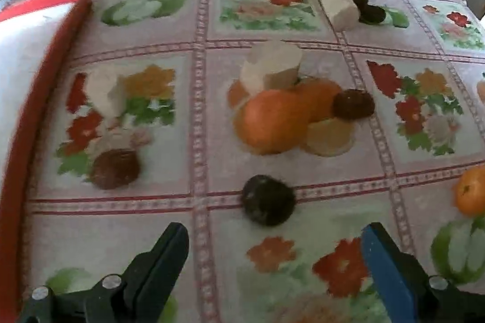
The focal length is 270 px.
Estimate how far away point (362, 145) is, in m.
0.175
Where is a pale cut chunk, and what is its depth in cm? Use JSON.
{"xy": [271, 66], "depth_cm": 15.8}
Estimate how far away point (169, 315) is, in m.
0.114
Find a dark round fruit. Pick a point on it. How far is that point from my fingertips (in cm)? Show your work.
Where the fingertips would meet: pixel (273, 224), depth: about 13.1 cm
Dark round fruit: pixel (268, 200), depth: about 13.2 cm
Ahead = object depth - fingertip depth = 13.2 - 13.1 = 0.1 cm
Right of the fingertips: about -0.2 cm
Down from the fingertips: about -1.2 cm
Total distance = sqrt(ahead^2 + right^2 + down^2) = sqrt(0.1^2 + (-0.2)^2 + (-1.2)^2) = 1.2 cm
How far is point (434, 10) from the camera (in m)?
0.276
